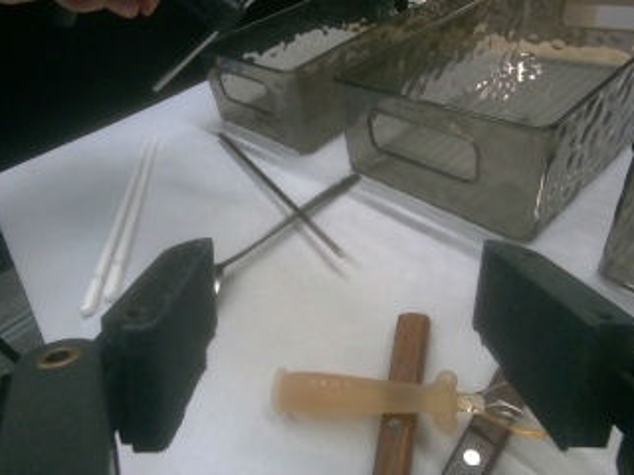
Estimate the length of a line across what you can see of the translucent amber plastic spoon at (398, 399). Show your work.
Physical span ~ 9.6 cm
Edge pixels: (273, 393), (501, 404)
Span in the image = sqrt((501 - 273)**2 + (404 - 393)**2) = 228 px
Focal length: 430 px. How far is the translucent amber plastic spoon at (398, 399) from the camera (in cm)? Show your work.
Depth = focal length * physical span / span in the image = 430 * 9.6 / 228 = 18.1 cm
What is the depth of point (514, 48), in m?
0.432
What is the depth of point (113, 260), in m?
0.319
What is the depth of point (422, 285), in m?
0.243
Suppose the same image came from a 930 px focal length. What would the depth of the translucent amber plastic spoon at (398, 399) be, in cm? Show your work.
Depth = focal length * physical span / span in the image = 930 * 9.6 / 228 = 39.2 cm
